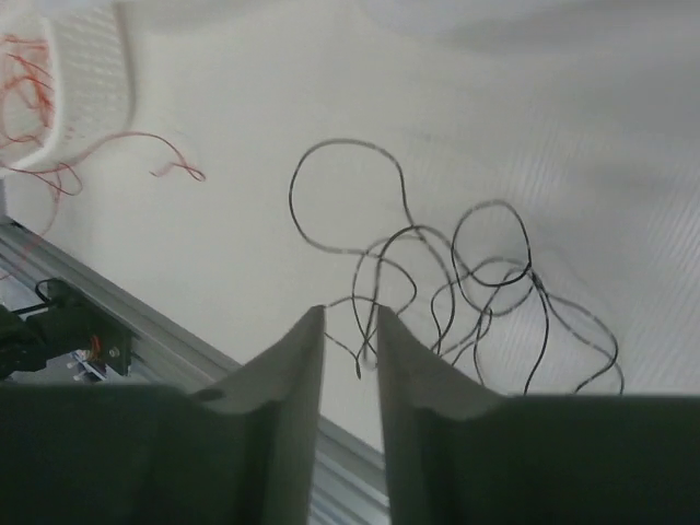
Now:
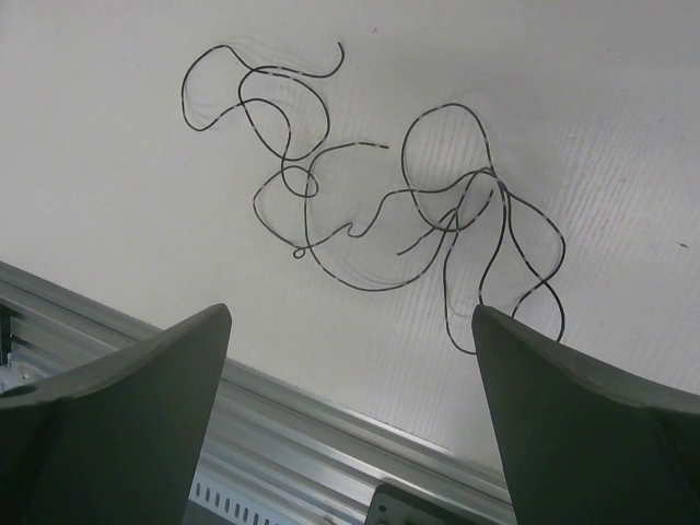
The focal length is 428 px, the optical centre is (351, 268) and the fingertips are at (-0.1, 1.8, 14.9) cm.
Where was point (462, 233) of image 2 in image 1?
[498, 319]
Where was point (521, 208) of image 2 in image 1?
[560, 306]
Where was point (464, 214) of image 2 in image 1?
[502, 305]
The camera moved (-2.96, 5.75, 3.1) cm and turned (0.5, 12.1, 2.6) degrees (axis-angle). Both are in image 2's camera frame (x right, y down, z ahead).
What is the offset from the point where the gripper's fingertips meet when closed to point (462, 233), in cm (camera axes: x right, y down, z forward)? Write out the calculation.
Same point in image 1: (498, 319)
Lens distortion: small
Corrected for the turn = (498, 319) rotated by (-0.5, -12.1, -2.6) degrees = (405, 316)
Shift in y = 316 − 233 = 83 px
Pixels from centre = 316 − 268 = 48 px
Depth = (focal length × move down − pixels from centre × move ahead) ÷ shift = (428 × 5.75 − 48 × 3.1) ÷ 83 = (2461 − 148.8) ÷ 83 = 2312.2 ÷ 83 = 27.9 cm
Right of the camera = (x − centre x) × depth ÷ focal length = (462 − 351) × 27.9 ÷ 428 = 7.2 cm
Down from the camera = (y − centre y) × depth ÷ focal length = (233 − 268) × 27.9 ÷ 428 = -2.3 cm
From the fingertips = (right, down, depth) − fingertips = (7.2, -2.3, 27.9) − (-0.1, 1.8, 14.9) = (7.3, -4.1, 13.0) cm
Would closing now pinch that exact spot? no
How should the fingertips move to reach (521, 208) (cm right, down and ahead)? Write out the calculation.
Same point in image 1: (560, 306)
Lens distortion: small
Corrected for the turn = (560, 306) rotated by (-0.5, -12.1, -2.6) degrees = (459, 300)
Shift in y = 300 − 208 = 92 px
Pixels from centre = 300 − 268 = 32 px
Depth = (focal length × move down − pixels from centre × move ahead) ÷ shift = (428 × 5.75 − 32 × 3.1) ÷ 92 = (2461 − 99.2) ÷ 92 = 2361.8 ÷ 92 = 25.7 cm
Right of the camera = (x − centre x) × depth ÷ focal length = (521 − 351) × 25.7 ÷ 428 = 10.2 cm
Down from the camera = (y − centre y) × depth ÷ focal length = (208 − 268) × 25.7 ÷ 428 = -3.6 cm
From the fingertips = (right, down, depth) − fingertips = (10.2, -3.6, 25.7) − (-0.1, 1.8, 14.9) = (10.3, -5.4, 10.8) cm
Would closing now pinch that exact spot? no
